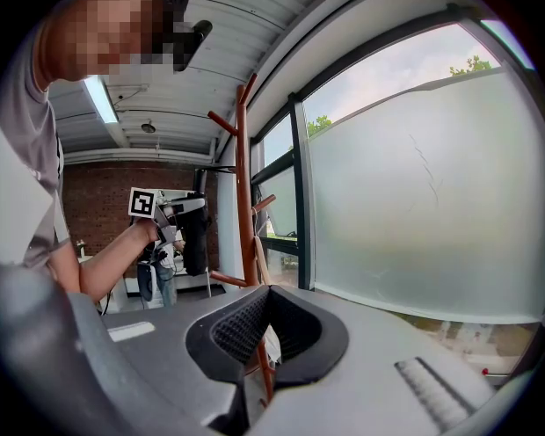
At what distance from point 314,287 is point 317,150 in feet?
3.737

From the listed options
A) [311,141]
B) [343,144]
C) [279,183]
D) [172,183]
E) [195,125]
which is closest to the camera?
[343,144]

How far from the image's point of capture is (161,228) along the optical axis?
0.271m

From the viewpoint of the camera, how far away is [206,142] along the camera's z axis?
2.251m

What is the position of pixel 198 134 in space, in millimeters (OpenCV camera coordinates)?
(-1310, -1489, 1954)

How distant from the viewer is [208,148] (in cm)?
246.1

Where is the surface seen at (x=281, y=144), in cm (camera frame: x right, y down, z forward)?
(11.1, -87.0, 146.4)

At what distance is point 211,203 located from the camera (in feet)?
8.380

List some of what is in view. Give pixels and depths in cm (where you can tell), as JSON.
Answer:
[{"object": "frosted window", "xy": [411, 193]}, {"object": "umbrella", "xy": [193, 239], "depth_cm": 35.3}, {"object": "stand", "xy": [244, 193]}]

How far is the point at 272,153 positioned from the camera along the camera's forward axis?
164.7 centimetres

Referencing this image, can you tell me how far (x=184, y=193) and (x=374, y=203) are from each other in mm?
2588

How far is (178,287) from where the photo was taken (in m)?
2.094

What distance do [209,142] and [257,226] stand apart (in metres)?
1.950

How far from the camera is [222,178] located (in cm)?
220.6

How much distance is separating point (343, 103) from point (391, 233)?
1.004 m

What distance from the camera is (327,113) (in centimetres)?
91.5

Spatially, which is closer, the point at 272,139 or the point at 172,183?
the point at 272,139

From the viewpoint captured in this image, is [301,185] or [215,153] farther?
[215,153]
